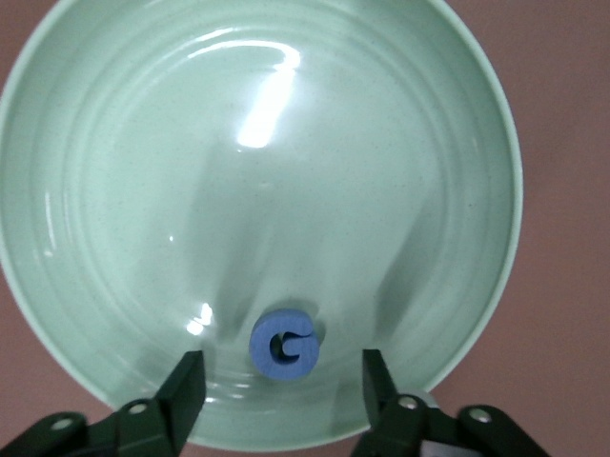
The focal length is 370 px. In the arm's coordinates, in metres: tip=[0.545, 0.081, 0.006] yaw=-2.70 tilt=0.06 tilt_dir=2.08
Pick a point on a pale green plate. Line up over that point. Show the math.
Pale green plate: at (216, 162)
Going straight down, the gripper lands at: (282, 363)
Gap right in the picture ≈ -0.026 m
Gap up in the picture ≈ 0.088 m
Picture right, in the arm's axes = (cos(yaw), sin(yaw)) = (cos(-2.70), sin(-2.70)) = (-0.904, -0.427)
Picture up, in the arm's axes = (-sin(yaw), cos(yaw)) = (0.427, -0.904)
Move = gap right × picture right + gap up × picture up = -0.026 × (-0.904, -0.427) + 0.088 × (0.427, -0.904) = (0.061, -0.068) m
Target = tip + move = (0.545, 0.081) + (0.061, -0.068) = (0.606, 0.013) m
Length of the move = √(0.061² + (-0.068)²) = 0.091 m
Lined up to begin with (within 0.02 m)? 0.091 ≥ 0.02, so no
